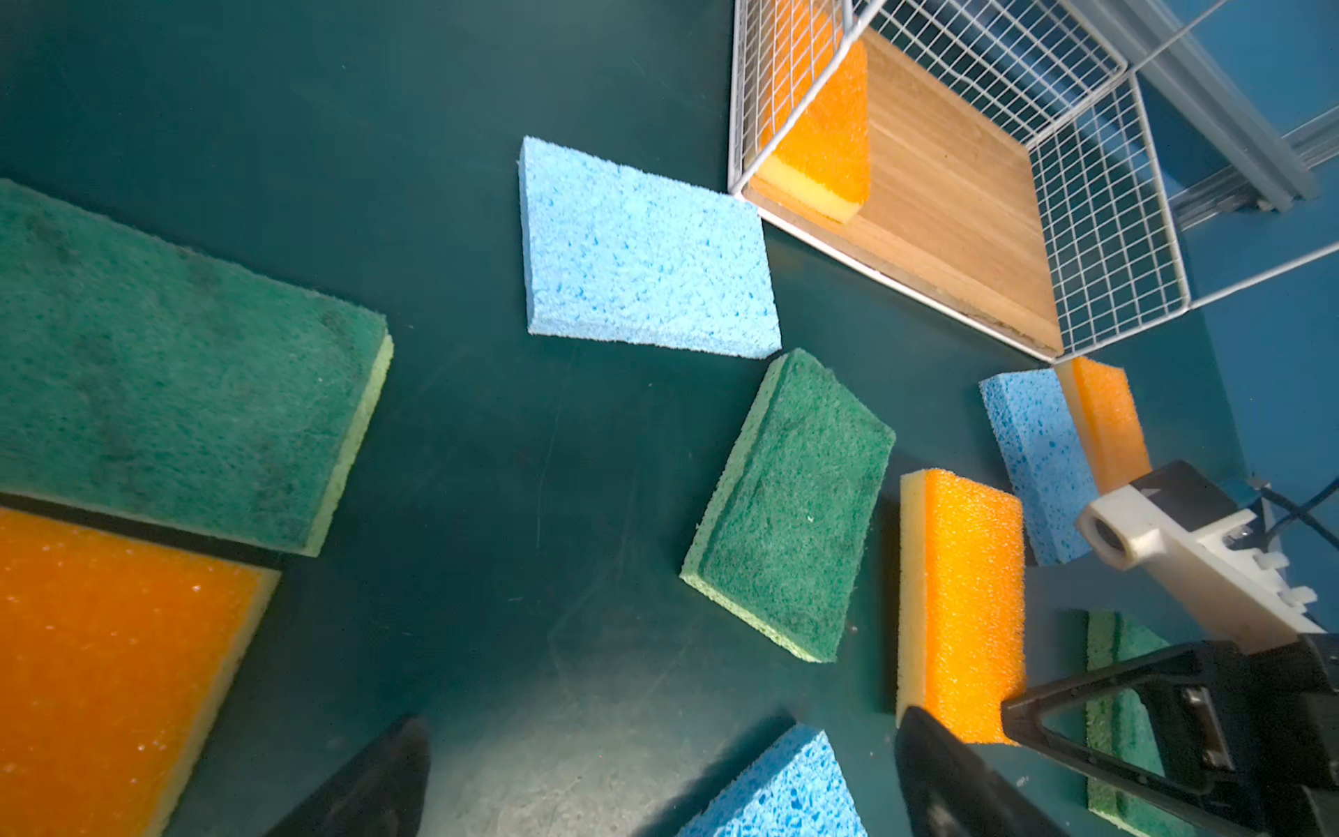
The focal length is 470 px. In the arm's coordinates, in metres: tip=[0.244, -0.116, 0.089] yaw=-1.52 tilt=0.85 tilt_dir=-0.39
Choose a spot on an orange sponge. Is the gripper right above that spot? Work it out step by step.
Orange sponge: pixel (959, 620)
Where the gripper would land: (564, 657)
Error right in the picture: about 0.173 m
Error up in the picture: about 0.008 m
Picture right, in the arm's axes = (cos(yaw), sin(yaw)) = (cos(-1.52), sin(-1.52)) = (0.051, -0.999)
Picture up, in the arm's axes = (-sin(yaw), cos(yaw)) = (0.999, 0.051)
Move = error right * picture right + error up * picture up = 0.173 * (0.051, -0.999) + 0.008 * (0.999, 0.051) = (0.017, -0.172) m
Goal = tip + move = (0.244, -0.116) + (0.017, -0.172) = (0.261, -0.288) m
Length of the move = sqrt(0.017^2 + (-0.172)^2) = 0.173 m
Lined up (within 0.02 m)? 0.173 >= 0.02, so no
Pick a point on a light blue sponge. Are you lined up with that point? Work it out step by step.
Light blue sponge: pixel (788, 797)
Where the gripper would land: (564, 657)
Error right in the picture: about 0.082 m
Error up in the picture: about -0.047 m
Picture right, in the arm's axes = (cos(yaw), sin(yaw)) = (cos(-1.52), sin(-1.52)) = (0.051, -0.999)
Picture up, in the arm's axes = (-sin(yaw), cos(yaw)) = (0.999, 0.051)
Move = error right * picture right + error up * picture up = 0.082 * (0.051, -0.999) + (-0.047) * (0.999, 0.051) = (-0.043, -0.084) m
Goal = tip + move = (0.244, -0.116) + (-0.043, -0.084) = (0.201, -0.200) m
Length of the move = sqrt((-0.043)^2 + (-0.084)^2) = 0.094 m
Lined up (within 0.02 m)? 0.094 >= 0.02, so no
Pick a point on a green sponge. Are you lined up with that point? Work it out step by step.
Green sponge: pixel (192, 379)
Where the gripper would land: (564, 657)
Error right in the picture: about -0.108 m
Error up in the picture: about 0.073 m
Picture right, in the arm's axes = (cos(yaw), sin(yaw)) = (cos(-1.52), sin(-1.52)) = (0.051, -0.999)
Picture up, in the arm's axes = (-sin(yaw), cos(yaw)) = (0.999, 0.051)
Move = error right * picture right + error up * picture up = -0.108 * (0.051, -0.999) + 0.073 * (0.999, 0.051) = (0.067, 0.112) m
Goal = tip + move = (0.244, -0.116) + (0.067, 0.112) = (0.311, -0.004) m
Length of the move = sqrt(0.067^2 + 0.112^2) = 0.131 m
Lined up (within 0.02 m)? 0.131 >= 0.02, so no
